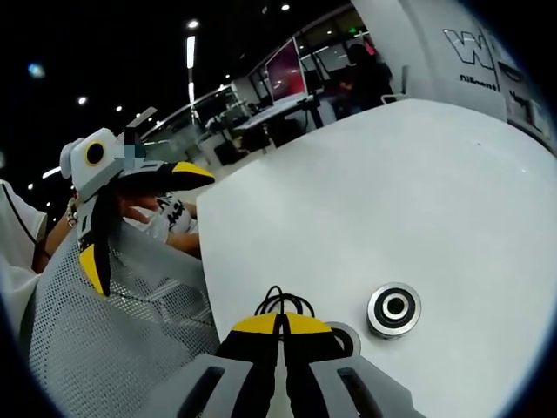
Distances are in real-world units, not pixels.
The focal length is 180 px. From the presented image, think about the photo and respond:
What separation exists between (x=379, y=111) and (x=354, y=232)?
0.679m

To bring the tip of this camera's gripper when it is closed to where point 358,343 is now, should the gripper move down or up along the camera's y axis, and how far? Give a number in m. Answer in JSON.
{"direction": "down", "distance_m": 0.018}

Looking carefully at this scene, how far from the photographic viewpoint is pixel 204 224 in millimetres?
337

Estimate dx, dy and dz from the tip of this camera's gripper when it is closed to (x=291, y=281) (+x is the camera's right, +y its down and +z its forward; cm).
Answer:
(0.7, -0.3, 5.0)

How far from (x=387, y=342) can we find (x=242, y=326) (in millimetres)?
106

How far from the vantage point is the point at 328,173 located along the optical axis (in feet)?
1.005

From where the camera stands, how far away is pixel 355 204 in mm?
224

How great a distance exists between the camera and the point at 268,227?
10.01 inches

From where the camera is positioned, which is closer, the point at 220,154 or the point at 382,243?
the point at 382,243

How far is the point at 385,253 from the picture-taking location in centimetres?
15.6

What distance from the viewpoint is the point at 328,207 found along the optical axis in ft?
0.784

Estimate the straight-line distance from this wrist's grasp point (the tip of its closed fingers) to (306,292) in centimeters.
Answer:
4.0

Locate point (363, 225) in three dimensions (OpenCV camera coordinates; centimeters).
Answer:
(9.3, 0.3, 19.4)

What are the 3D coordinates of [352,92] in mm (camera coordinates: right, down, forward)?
(776, -1400, 1520)

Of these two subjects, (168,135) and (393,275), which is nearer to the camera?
(393,275)

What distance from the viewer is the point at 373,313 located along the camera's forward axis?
0.349ft

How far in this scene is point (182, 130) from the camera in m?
3.889

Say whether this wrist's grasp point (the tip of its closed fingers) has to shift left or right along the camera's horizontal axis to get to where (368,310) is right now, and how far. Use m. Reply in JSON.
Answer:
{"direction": "right", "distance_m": 0.058}

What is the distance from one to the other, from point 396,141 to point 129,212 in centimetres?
51.2

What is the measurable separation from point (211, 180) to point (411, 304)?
20.5 centimetres

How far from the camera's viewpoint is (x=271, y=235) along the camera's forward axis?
240 millimetres

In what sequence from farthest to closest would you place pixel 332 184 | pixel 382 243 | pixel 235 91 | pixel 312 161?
1. pixel 235 91
2. pixel 312 161
3. pixel 332 184
4. pixel 382 243

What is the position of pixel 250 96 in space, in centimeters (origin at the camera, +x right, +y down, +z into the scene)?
(-79.5, -326.0, 391.7)

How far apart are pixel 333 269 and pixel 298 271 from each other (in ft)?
0.116

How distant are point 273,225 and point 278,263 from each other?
0.068 meters

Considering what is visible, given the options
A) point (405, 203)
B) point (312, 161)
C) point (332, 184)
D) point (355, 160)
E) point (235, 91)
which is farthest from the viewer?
point (235, 91)
